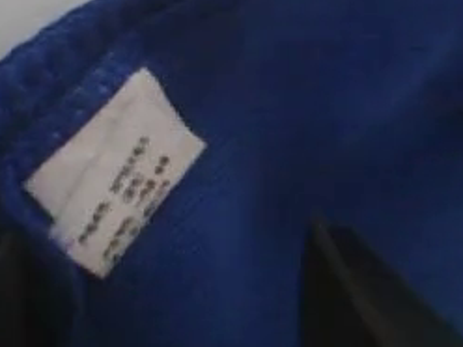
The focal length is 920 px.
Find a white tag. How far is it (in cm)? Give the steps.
Location: (116, 172)
Edges: (52, 241), (178, 115)
Span in the image = √((178 − 52)² + (241 − 115)²) = 178 px
True span ≈ 2.7 cm
Depth = focal length × true span / span in the image = 920 × 2.7 / 178 = 14.0 cm
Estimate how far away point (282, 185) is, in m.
0.151
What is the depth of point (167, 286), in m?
0.136
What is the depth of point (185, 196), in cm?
14.0
